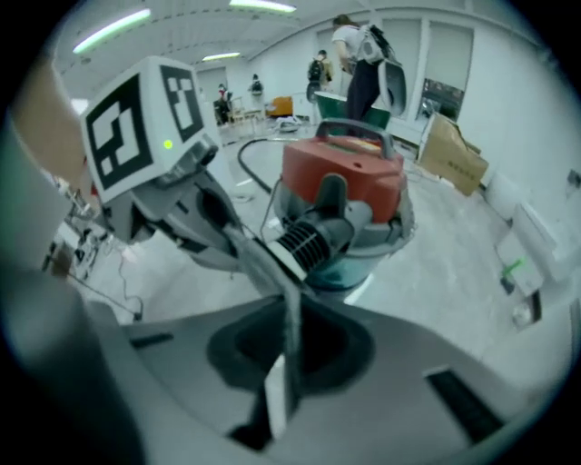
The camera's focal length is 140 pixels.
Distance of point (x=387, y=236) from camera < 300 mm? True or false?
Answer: true
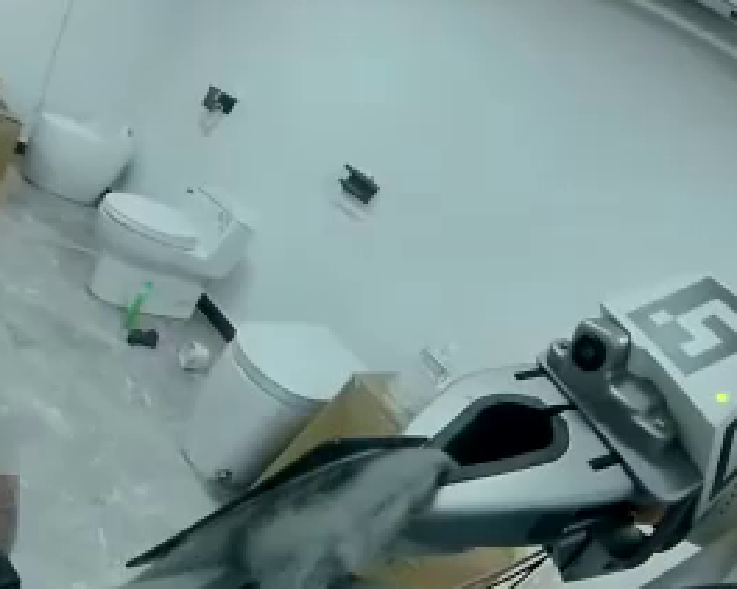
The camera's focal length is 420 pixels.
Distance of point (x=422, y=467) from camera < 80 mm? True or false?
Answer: false
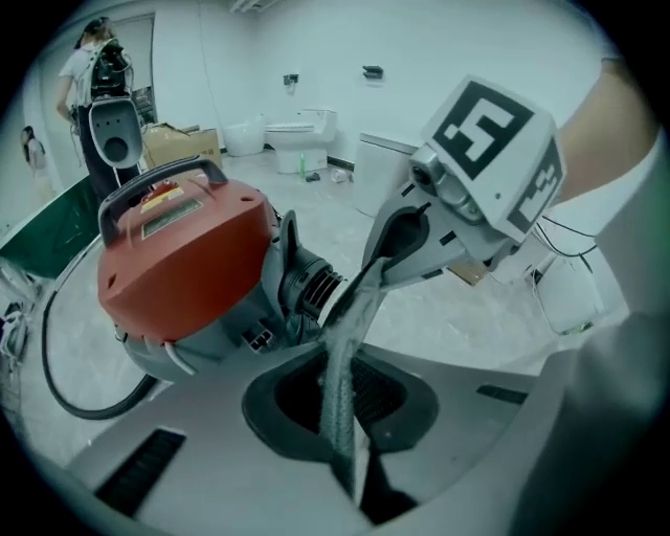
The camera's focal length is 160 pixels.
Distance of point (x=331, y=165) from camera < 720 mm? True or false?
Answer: false
